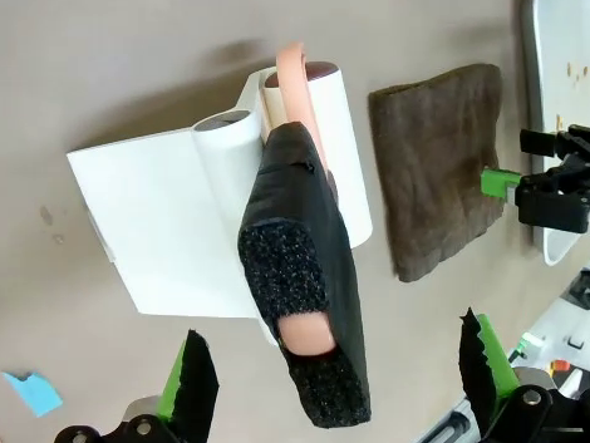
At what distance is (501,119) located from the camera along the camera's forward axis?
0.428m

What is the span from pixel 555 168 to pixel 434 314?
0.649 ft

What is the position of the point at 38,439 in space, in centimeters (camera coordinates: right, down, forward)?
(-16.8, 14.1, 23.8)

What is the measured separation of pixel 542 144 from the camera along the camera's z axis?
0.377m

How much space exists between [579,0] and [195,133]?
60.2 cm

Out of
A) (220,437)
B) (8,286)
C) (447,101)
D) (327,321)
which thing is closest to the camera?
(327,321)

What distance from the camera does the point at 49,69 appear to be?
198 mm

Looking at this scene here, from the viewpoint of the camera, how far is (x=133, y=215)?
219 millimetres

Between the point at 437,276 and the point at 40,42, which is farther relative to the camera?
the point at 437,276

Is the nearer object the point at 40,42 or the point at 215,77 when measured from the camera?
the point at 40,42

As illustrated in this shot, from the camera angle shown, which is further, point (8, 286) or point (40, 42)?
point (8, 286)

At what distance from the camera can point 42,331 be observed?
0.228 meters

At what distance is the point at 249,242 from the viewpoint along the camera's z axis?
4.53 inches

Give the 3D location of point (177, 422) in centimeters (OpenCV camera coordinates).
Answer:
(-2.9, 4.8, 10.0)

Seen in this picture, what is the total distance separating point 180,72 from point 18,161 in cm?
10.1

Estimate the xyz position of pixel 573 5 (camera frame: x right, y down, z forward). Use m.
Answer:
(0.370, -0.292, 0.480)

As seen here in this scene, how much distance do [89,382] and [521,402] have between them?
0.251 meters

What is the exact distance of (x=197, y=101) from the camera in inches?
9.82

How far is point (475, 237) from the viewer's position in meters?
0.449

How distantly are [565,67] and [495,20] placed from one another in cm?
19.0

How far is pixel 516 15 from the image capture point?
0.405 metres

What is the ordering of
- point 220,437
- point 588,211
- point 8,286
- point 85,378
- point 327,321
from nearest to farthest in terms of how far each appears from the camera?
point 327,321
point 8,286
point 85,378
point 588,211
point 220,437

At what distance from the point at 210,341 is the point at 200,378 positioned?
0.576ft
